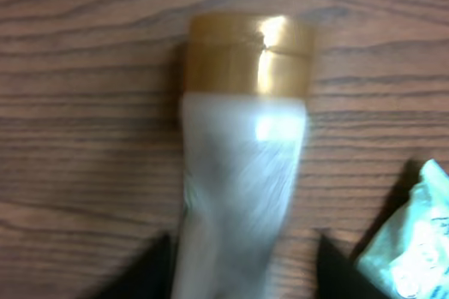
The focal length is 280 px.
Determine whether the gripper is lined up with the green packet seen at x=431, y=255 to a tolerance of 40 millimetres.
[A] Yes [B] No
B
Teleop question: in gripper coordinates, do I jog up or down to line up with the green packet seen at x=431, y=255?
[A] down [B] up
A
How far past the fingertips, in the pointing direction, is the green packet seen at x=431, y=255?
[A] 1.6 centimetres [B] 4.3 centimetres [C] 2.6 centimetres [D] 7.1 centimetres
C
